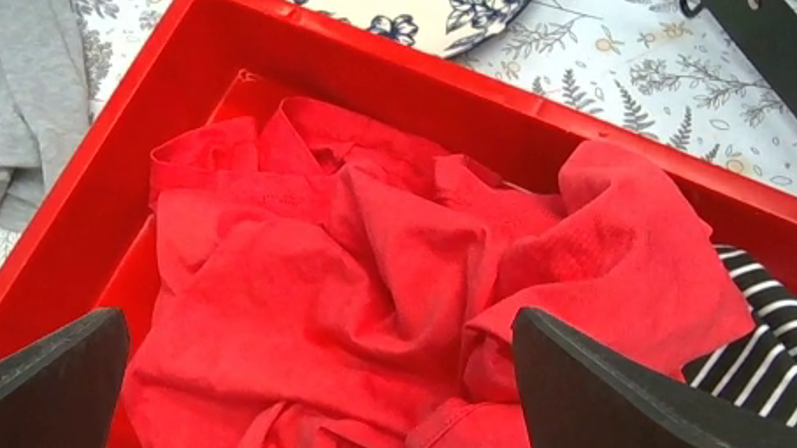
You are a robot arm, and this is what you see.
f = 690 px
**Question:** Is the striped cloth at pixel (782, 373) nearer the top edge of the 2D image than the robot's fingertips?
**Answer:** no

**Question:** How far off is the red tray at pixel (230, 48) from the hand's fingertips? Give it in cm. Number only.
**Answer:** 33.0

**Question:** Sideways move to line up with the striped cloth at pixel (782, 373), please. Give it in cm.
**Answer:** right: 17.8

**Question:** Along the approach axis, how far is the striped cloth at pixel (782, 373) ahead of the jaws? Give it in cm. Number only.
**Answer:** 4.9

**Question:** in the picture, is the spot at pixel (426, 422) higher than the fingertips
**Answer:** no

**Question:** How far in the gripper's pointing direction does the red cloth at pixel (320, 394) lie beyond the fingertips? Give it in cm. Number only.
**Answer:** 6.3

